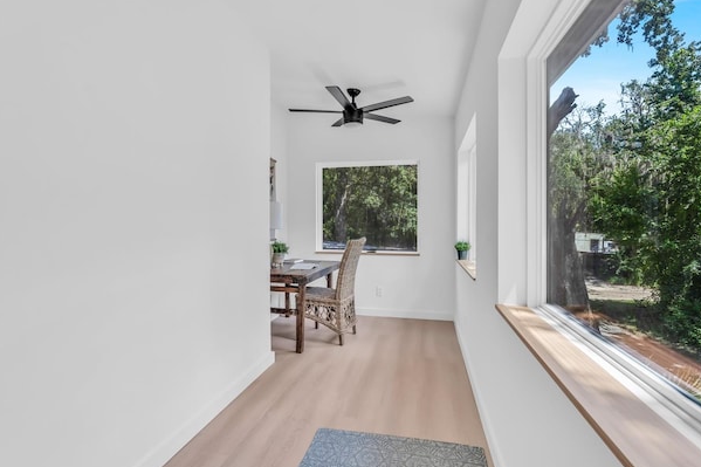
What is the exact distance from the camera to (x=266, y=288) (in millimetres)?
2736

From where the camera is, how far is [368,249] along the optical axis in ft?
14.5

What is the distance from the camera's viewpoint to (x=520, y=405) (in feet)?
4.21

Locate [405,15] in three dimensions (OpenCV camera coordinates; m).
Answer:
(0.34, -1.35, 2.17)

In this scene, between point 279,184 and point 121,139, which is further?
point 279,184

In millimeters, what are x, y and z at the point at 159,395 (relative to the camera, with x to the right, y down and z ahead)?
(-890, 756, 1640)

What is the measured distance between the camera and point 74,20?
1277 mm

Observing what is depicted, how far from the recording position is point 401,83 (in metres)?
3.18

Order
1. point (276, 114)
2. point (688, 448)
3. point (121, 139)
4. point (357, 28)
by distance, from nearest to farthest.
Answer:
point (688, 448) → point (121, 139) → point (357, 28) → point (276, 114)

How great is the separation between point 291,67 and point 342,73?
42 centimetres

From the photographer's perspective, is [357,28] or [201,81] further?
[357,28]

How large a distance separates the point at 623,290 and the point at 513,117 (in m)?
0.96

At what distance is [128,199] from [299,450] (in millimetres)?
1420

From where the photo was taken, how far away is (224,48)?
214 cm

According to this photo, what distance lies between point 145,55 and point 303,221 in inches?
119

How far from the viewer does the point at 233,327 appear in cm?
227

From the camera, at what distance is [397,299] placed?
4289 millimetres

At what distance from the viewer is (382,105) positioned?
3005 millimetres

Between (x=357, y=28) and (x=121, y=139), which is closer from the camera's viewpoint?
(x=121, y=139)

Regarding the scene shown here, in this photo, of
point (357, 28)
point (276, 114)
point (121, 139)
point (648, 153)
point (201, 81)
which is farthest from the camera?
point (276, 114)

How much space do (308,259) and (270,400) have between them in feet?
7.81

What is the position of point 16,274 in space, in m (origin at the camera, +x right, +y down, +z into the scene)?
(-1.02, 0.13, 1.09)

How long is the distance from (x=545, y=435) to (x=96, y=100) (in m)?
1.93
